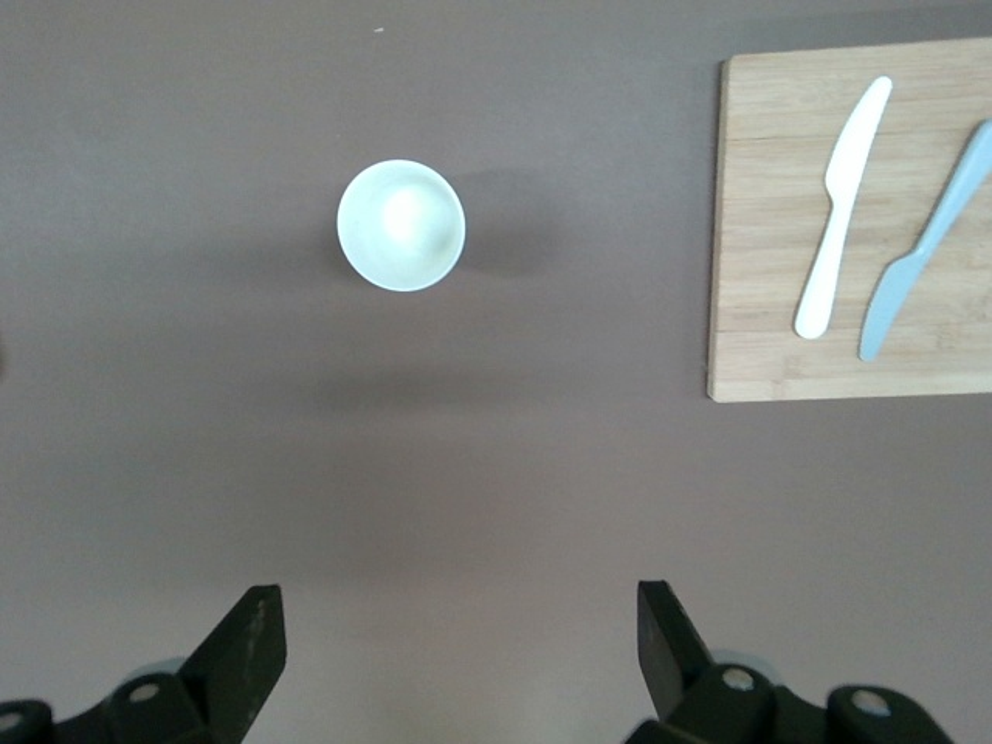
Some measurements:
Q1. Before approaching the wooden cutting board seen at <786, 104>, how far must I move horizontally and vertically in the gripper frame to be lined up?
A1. 20.0 centimeters to the right, 20.8 centimeters up.

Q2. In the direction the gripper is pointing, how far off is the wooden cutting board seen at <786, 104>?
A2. 24.7 centimeters.

